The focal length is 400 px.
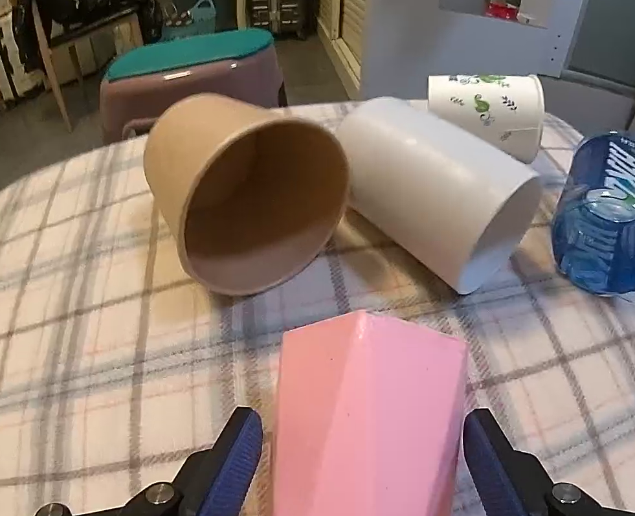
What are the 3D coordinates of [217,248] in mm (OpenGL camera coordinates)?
(-54, 6, -212)

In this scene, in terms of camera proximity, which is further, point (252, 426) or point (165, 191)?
point (165, 191)

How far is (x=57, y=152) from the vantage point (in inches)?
53.95

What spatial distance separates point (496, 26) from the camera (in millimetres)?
994

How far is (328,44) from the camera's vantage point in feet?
5.778

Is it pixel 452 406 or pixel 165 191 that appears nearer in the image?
pixel 452 406

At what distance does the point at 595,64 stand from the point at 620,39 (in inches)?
6.49

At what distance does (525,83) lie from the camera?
235 millimetres

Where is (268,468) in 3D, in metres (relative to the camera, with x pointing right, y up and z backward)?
(-0.021, -0.082, -0.141)

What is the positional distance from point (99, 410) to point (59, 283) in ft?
0.318

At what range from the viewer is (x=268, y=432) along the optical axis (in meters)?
0.151

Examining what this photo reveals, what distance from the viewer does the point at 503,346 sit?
0.569ft

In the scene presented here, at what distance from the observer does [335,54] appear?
161.7 centimetres

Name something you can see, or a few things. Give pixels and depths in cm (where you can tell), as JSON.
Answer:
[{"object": "plaid-covered tabletop", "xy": [53, 376], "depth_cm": 17.0}, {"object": "plastic cup", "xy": [364, 486], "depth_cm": 8.4}, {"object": "brown paper cup", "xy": [254, 195], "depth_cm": 23.9}, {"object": "leaf-printed white cup", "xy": [487, 114], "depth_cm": 24.4}, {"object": "blue transparent cup", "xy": [610, 214]}]

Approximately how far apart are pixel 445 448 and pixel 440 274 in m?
0.100

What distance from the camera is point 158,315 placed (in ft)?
0.633

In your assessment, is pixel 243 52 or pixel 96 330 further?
pixel 243 52

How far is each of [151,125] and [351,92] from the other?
0.990 meters
